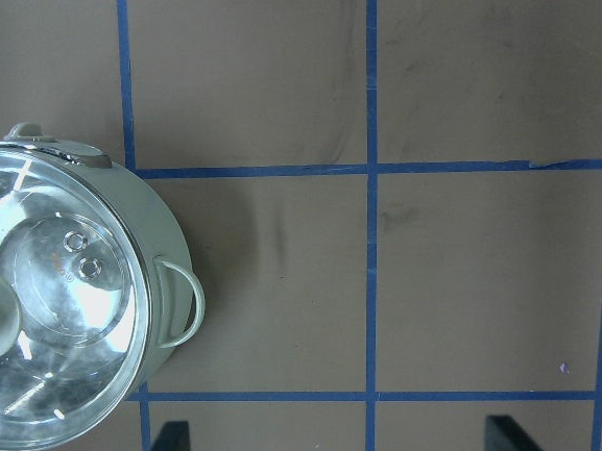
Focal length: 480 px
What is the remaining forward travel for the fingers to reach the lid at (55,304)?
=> About 288 millimeters, forward only.
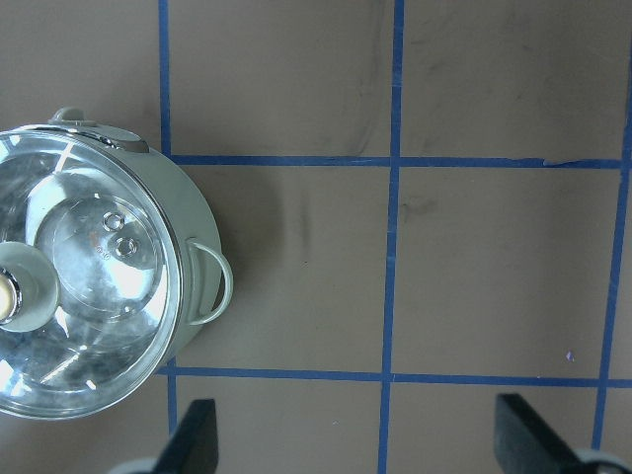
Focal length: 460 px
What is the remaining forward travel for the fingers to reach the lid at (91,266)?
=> About 291 millimeters, forward only.
